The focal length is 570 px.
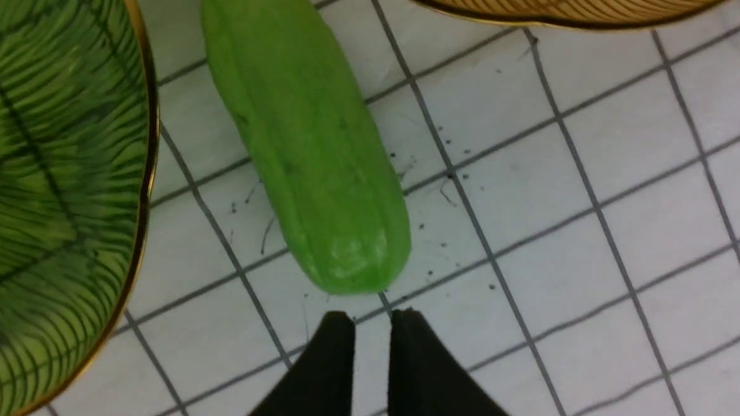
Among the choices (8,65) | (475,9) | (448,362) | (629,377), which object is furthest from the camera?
(629,377)

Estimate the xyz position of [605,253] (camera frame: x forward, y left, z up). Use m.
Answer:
(0.236, -0.097, -0.019)

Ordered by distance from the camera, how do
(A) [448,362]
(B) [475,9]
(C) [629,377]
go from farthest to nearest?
(C) [629,377] > (B) [475,9] > (A) [448,362]

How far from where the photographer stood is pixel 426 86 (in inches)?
8.75

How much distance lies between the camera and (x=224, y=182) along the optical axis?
0.731 ft

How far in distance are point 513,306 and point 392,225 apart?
7.8 cm

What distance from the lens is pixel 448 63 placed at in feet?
0.728

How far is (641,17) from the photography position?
0.633 feet

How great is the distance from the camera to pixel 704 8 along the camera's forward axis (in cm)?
19.2

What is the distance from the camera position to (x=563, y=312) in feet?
0.780

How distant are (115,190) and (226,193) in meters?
0.039

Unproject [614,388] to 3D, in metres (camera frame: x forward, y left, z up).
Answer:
(0.245, -0.104, -0.077)

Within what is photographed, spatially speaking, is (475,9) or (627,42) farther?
(627,42)

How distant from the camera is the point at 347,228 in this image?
0.592 ft

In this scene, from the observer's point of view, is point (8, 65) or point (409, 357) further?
point (8, 65)

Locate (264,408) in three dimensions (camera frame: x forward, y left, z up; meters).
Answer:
(0.079, 0.015, -0.028)

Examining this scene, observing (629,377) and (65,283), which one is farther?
(629,377)

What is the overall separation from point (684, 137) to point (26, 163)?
258 millimetres

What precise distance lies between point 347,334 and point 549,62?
0.162 m

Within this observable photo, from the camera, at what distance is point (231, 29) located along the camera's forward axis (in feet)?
0.607

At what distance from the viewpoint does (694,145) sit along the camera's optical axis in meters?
0.234

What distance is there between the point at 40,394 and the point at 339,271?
0.112 m

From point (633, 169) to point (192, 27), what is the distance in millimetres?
181
